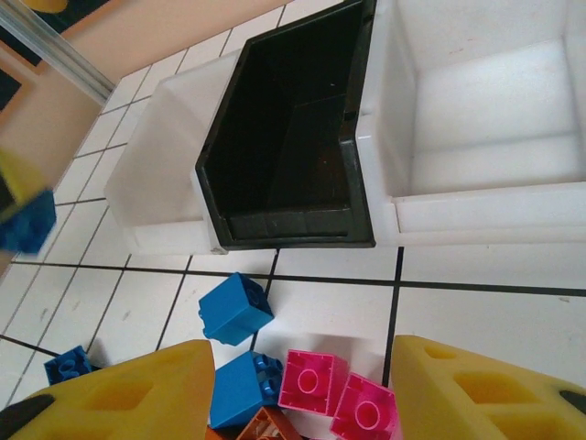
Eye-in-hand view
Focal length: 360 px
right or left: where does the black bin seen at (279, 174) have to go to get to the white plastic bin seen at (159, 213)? left
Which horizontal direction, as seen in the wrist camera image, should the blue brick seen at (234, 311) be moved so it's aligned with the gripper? right
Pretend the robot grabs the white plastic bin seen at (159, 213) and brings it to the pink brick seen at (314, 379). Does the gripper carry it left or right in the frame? right
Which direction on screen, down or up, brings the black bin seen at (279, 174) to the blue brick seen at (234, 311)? down
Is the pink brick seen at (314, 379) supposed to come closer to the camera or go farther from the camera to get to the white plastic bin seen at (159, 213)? farther
